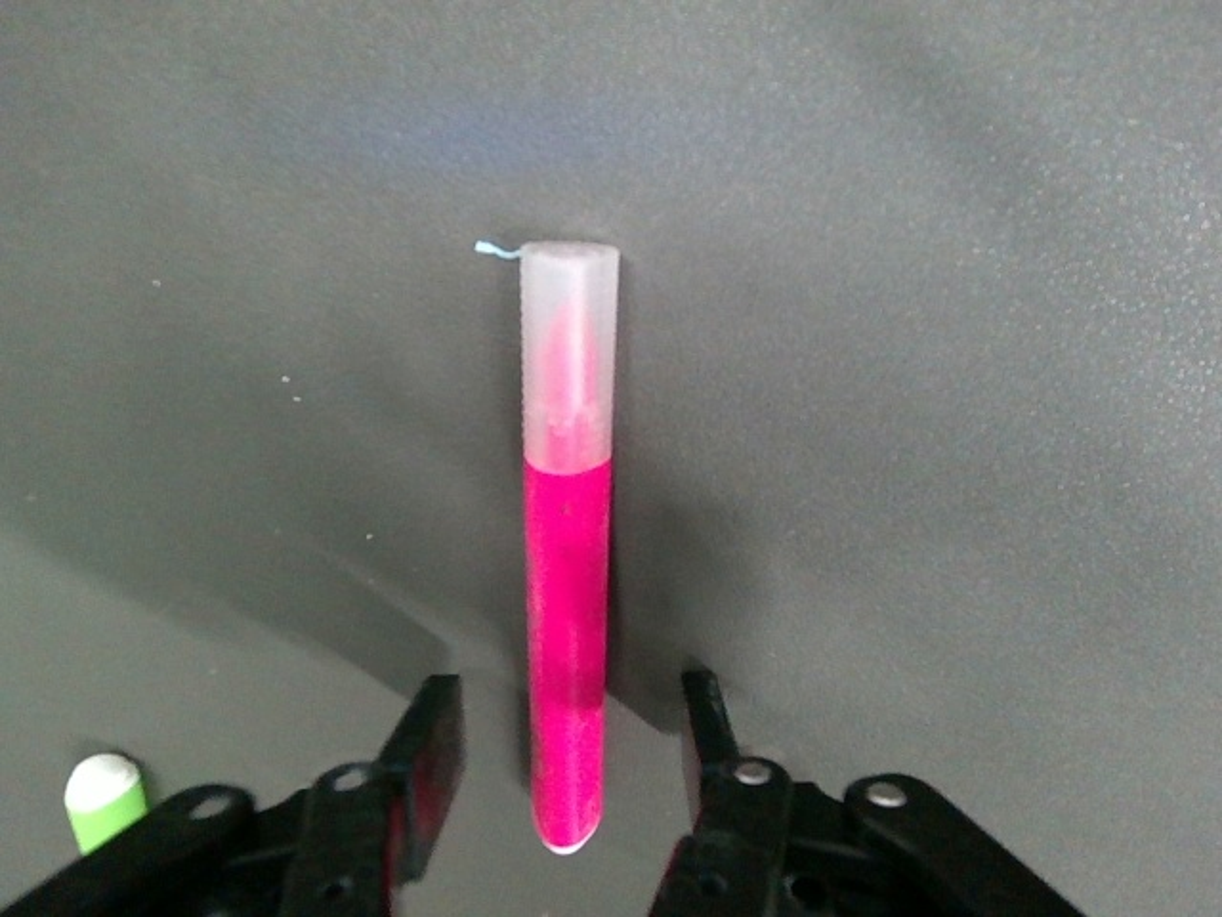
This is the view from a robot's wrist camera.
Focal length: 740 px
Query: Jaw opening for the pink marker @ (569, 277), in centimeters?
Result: 1.5 cm
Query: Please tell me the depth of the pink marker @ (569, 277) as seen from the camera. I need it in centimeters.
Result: 11.3 cm
